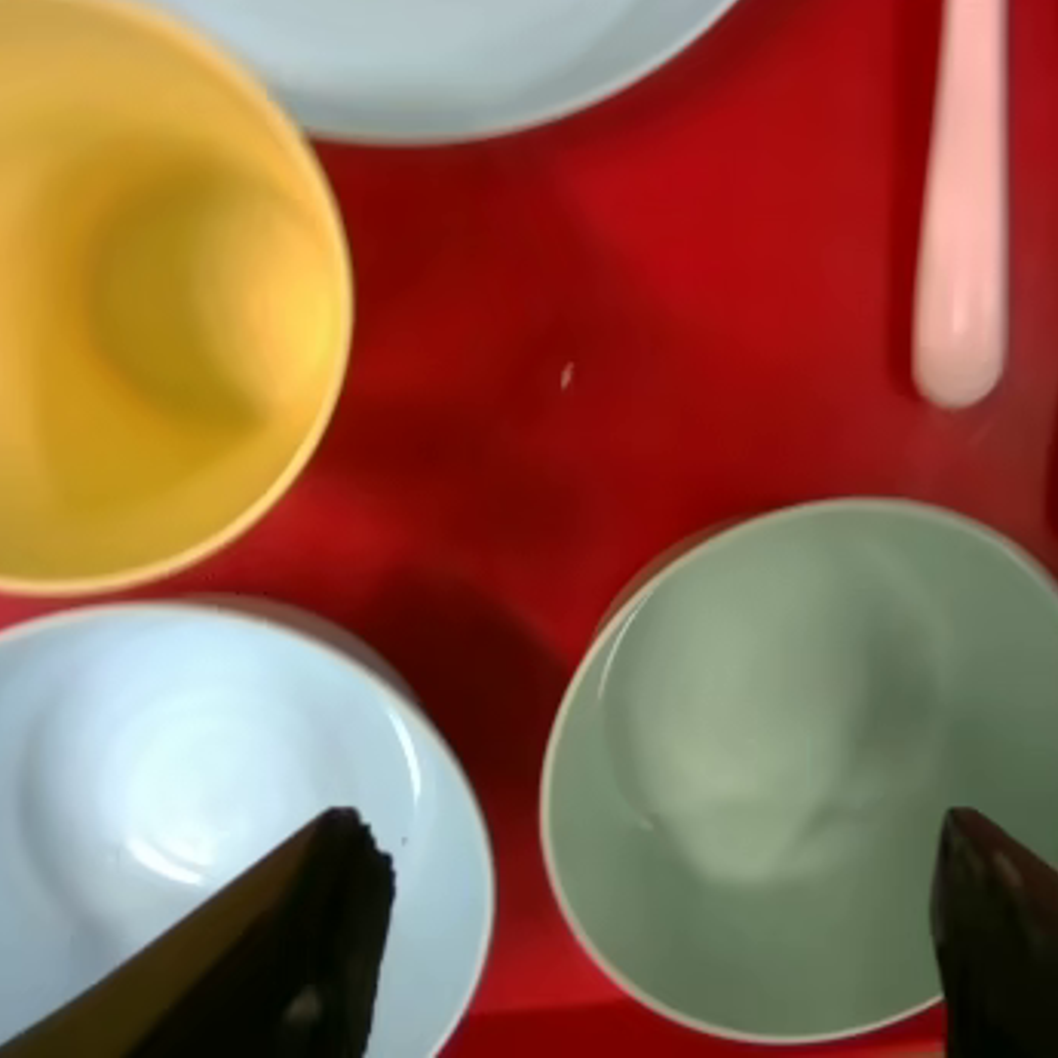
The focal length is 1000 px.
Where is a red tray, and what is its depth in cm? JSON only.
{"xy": [630, 381], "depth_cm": 22.3}
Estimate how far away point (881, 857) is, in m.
0.244
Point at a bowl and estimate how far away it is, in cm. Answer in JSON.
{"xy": [838, 679], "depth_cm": 24.4}
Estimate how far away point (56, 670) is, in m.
0.197
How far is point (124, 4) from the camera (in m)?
0.118
